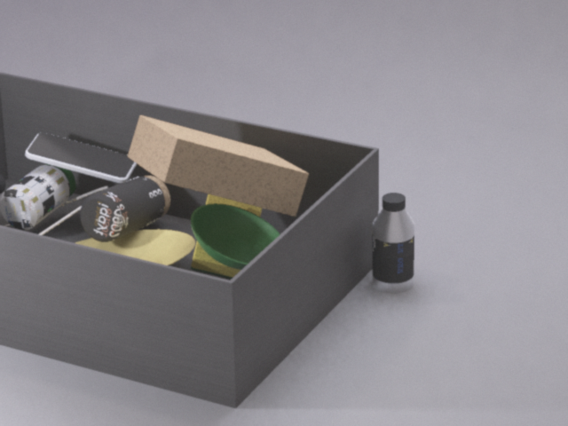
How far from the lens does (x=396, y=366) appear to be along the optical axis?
95.39 inches

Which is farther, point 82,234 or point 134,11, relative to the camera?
point 134,11

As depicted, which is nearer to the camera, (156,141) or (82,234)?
(156,141)

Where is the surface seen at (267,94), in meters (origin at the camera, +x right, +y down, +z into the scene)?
(-0.026, -0.189, 3.166)

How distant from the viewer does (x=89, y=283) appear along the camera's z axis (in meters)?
2.37

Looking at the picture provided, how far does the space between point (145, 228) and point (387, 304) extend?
1.285ft

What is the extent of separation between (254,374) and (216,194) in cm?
23.1

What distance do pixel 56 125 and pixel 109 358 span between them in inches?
20.50

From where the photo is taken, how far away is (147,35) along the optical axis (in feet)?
11.16

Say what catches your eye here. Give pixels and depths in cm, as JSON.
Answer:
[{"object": "bowl", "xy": [231, 233], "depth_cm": 256.6}, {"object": "phone", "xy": [81, 157], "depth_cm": 271.6}]

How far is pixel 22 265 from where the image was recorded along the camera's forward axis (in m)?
2.41

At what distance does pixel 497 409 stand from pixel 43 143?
77.7 cm

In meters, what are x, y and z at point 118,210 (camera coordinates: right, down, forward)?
(-0.219, -0.003, 2.625)

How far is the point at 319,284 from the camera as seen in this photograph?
2494 millimetres

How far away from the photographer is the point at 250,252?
2.55m

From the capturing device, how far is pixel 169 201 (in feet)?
8.97

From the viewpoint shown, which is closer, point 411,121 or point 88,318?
point 88,318

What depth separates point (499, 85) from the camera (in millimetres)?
3183
